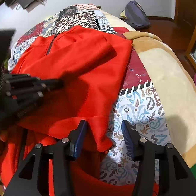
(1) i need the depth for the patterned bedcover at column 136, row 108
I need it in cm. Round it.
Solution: The depth is 12 cm.
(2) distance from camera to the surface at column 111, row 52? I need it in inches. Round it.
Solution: It's 6 in away.
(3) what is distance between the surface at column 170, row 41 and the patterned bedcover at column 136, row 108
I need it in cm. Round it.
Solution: Approximately 124 cm.
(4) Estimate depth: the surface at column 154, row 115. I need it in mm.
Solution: I'd say 104 mm.
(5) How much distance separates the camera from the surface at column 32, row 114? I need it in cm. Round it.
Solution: Somewhere near 12 cm.
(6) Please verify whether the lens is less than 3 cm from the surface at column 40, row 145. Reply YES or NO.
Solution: NO
